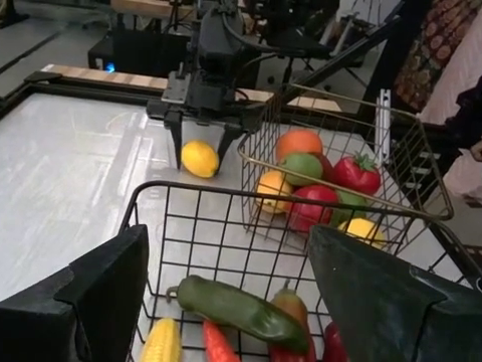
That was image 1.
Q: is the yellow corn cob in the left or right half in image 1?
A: Left
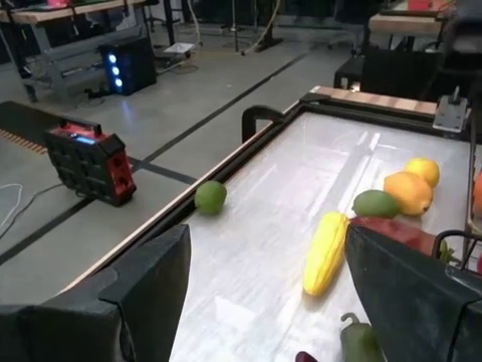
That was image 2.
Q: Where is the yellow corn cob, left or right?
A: Right
